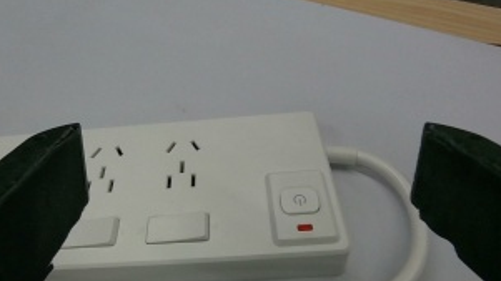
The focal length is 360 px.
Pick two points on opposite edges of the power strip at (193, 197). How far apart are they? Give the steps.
Physical size: about 8.6 cm
Opposite edges: (190, 122), (198, 279)
Size in the image = sqrt((198 - 190)^2 + (279 - 122)^2) = 157 px
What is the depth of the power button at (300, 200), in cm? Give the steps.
Physical size: about 1.8 cm
Opposite edges: (280, 200), (318, 200)
Size in the image = 318 - 280 = 38 px
Depth = focal length * physical size / size in the image = 360 * 1.8 / 38 = 17.1 cm
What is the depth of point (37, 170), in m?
0.070
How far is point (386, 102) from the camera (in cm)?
24.3
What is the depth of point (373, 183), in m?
0.201
